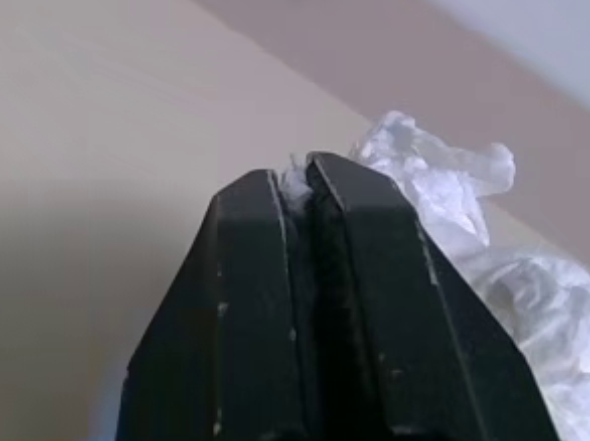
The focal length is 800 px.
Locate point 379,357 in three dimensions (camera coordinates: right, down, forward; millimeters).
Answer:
(6, 10, 63)

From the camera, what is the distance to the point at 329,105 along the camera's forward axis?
13.81 inches

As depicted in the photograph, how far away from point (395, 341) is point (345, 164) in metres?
0.03

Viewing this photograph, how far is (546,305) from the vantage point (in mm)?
110

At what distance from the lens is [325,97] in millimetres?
354

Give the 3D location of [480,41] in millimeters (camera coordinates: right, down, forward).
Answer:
(126, -124, 552)

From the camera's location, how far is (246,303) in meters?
0.07

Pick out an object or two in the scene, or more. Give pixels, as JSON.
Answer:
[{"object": "crumpled clear wrapping", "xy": [518, 286]}]

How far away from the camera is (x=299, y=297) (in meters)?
0.08

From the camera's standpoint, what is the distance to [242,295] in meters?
0.07

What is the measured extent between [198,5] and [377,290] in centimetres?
29.7

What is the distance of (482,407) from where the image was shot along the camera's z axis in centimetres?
6.3

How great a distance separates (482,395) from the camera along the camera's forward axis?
0.06m
